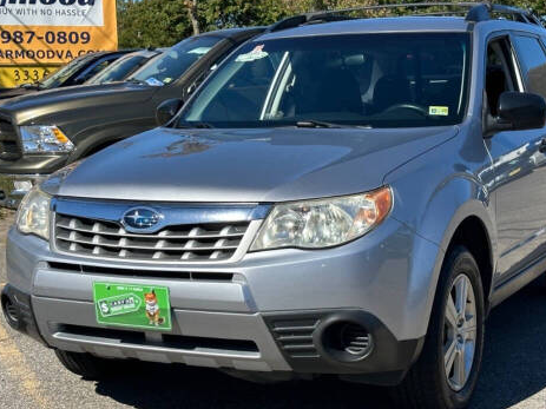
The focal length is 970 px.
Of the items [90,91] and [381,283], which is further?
[90,91]

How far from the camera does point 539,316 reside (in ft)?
19.4

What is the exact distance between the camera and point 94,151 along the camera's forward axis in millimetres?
7948

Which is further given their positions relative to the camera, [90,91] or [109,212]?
[90,91]

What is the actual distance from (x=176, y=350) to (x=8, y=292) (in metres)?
0.91

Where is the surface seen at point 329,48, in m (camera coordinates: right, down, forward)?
(0.30, -0.83, 5.15)

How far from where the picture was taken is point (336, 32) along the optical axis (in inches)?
209

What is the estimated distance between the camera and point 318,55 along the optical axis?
5.14m

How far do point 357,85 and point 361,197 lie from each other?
1.34 metres

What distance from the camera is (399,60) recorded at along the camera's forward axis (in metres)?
4.93

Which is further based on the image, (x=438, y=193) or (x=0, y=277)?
(x=0, y=277)

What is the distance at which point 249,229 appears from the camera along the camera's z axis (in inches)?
141

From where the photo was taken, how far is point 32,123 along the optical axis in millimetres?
7831

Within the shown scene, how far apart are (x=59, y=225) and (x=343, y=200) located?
1.20m

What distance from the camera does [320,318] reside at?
11.7 feet

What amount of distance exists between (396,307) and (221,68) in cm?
234

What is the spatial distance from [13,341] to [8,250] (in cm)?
150

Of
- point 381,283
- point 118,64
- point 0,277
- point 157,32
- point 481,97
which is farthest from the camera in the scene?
point 157,32

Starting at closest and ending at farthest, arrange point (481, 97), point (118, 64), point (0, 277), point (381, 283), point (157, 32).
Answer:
1. point (381, 283)
2. point (481, 97)
3. point (0, 277)
4. point (118, 64)
5. point (157, 32)

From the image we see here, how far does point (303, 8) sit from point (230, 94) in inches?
997

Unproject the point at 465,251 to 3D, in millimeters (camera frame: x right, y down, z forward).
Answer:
(815, 200, 4098)

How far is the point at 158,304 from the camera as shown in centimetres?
365

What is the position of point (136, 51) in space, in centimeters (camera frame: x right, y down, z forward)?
(-172, -193, 1213)
